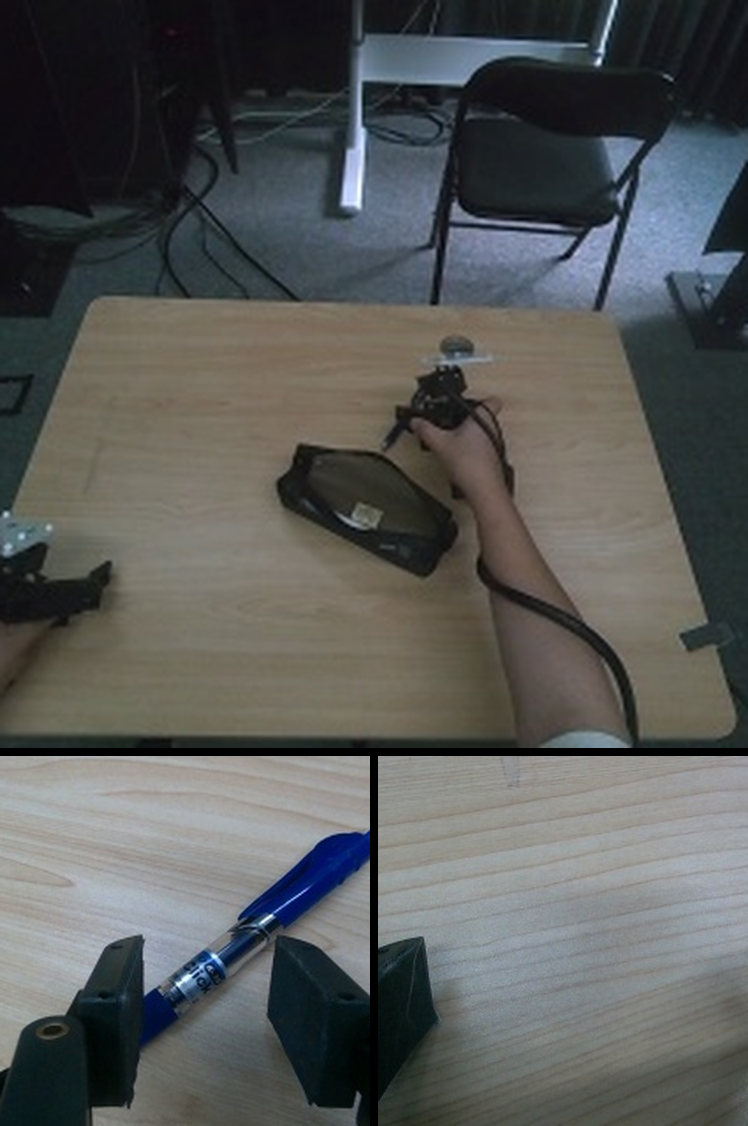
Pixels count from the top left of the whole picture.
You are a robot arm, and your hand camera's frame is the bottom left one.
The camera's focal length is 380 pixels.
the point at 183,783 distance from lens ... 17 cm.
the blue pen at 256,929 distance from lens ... 12 cm.
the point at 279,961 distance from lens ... 9 cm.
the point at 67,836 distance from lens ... 16 cm.
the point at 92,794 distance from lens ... 17 cm.
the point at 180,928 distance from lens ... 14 cm.
